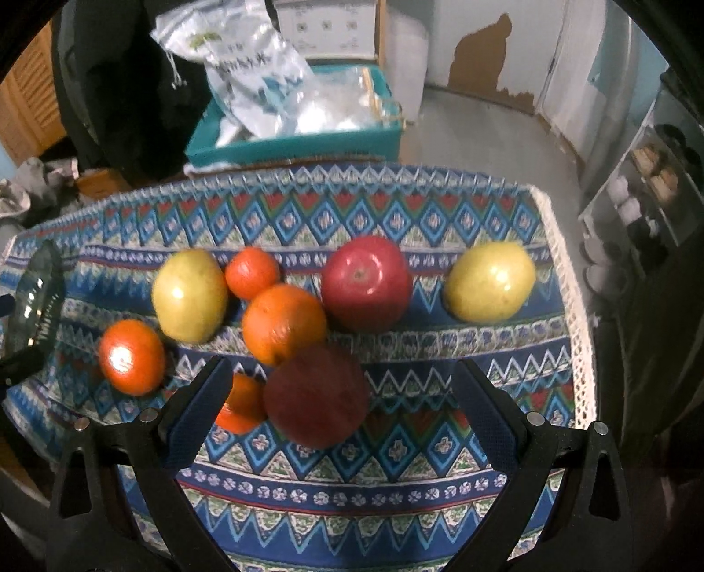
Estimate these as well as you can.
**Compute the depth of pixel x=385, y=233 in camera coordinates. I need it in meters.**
Estimated at 0.26 meters.

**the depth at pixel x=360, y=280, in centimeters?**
18 centimeters or so.

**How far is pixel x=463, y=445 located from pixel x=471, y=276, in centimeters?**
Looks like 13 centimeters.

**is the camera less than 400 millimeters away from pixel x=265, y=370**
yes

